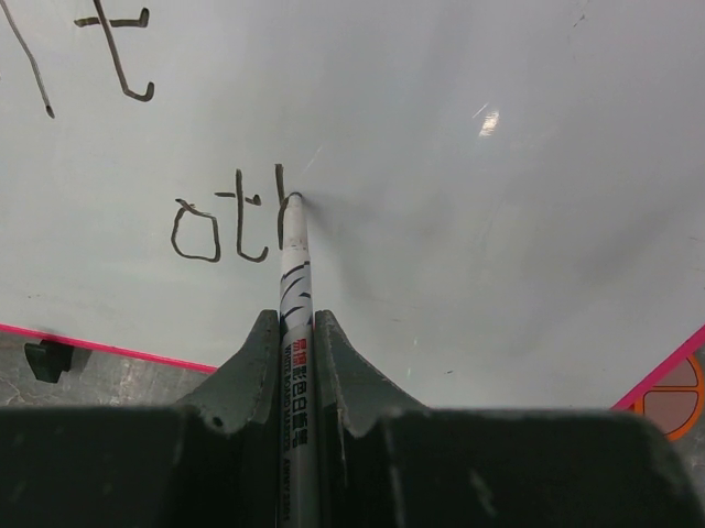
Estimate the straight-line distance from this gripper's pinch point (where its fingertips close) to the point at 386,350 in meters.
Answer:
0.096

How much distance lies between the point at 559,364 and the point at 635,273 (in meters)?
0.061

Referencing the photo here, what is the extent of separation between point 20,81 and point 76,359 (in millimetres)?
192

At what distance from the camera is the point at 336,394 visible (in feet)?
0.263

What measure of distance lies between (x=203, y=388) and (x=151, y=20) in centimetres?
11.3

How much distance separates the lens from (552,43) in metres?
0.132

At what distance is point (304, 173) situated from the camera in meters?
0.167

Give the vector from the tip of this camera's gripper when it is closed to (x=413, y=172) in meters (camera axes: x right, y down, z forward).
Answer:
(0.036, -0.049, 0.015)

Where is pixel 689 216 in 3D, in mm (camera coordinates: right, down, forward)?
(109, -16, 166)

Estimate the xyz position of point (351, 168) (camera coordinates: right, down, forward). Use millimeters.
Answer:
(-1, -33, 165)

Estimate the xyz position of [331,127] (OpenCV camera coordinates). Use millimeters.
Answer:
(-7, -44, 154)

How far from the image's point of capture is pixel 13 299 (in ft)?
0.799

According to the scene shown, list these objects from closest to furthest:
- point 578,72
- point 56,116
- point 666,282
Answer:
point 578,72 → point 56,116 → point 666,282

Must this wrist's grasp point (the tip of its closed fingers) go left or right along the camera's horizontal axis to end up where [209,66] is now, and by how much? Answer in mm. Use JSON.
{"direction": "left", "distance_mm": 28}

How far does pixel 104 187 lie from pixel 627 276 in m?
0.205

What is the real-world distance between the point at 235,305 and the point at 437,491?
0.205 m

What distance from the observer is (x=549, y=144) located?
0.152m

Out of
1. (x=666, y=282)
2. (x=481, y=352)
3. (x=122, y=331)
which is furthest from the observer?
(x=122, y=331)

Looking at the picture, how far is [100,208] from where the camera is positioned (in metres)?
0.189

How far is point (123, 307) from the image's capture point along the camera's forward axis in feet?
0.777

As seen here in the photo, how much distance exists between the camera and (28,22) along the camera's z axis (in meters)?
0.138

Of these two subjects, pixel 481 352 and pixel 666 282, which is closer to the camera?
pixel 666 282

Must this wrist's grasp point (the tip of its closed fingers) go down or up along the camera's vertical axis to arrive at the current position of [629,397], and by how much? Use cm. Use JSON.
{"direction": "down", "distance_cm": 4.7}

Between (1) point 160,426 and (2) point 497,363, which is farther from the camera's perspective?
(2) point 497,363

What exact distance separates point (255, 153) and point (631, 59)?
0.371ft

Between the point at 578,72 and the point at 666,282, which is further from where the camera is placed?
the point at 666,282

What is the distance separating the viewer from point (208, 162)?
0.552 ft
